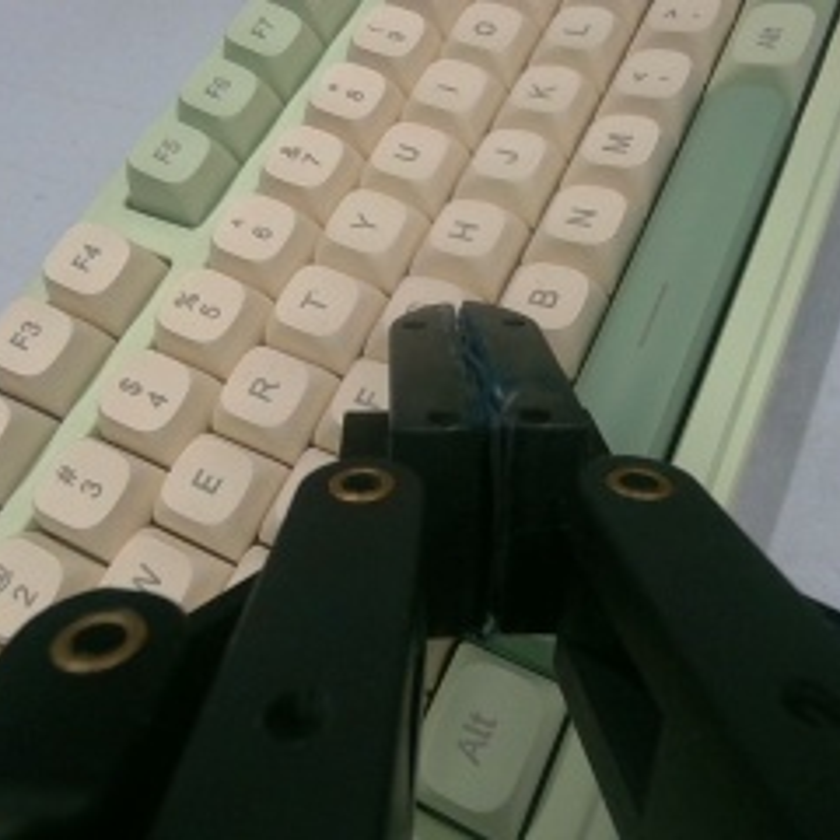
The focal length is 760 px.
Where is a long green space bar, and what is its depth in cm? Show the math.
Pixel: (680, 278)
Opposite edges: (660, 200), (755, 236)
Apparent size = √((755 − 660)² + (236 − 200)²) = 102 px
Real size ≈ 1.8 cm
Depth = focal length × real size ÷ apparent size = 760 × 1.8 ÷ 102 = 13.4 cm
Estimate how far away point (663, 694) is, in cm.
5.7
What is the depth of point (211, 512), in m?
0.12
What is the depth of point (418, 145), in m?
0.15
